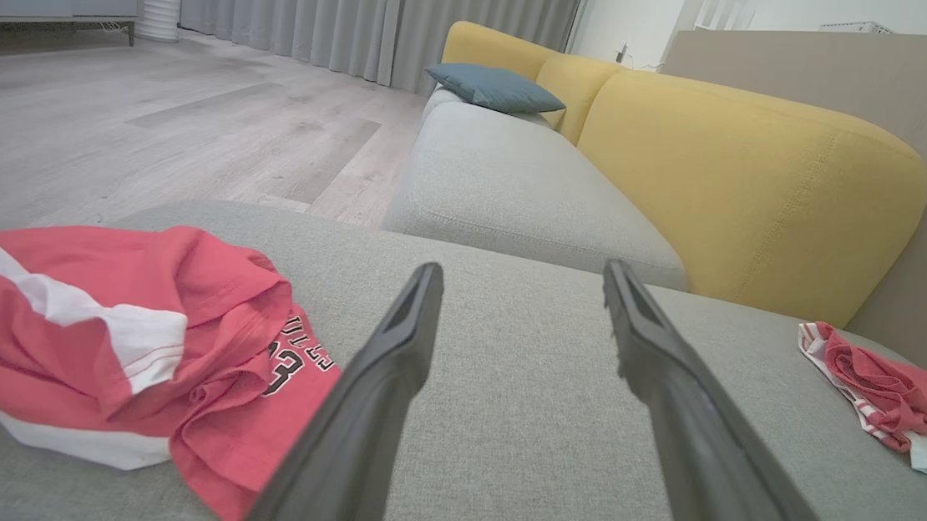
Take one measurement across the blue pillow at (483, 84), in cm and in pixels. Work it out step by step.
Actual size ≈ 64.4 cm
Endpoints: (426, 68), (563, 107)
Apparent size = √((563 − 426)² + (107 − 68)²) = 142 px
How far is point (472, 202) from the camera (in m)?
0.684
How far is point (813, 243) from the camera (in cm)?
67.9
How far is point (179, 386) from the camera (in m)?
0.187
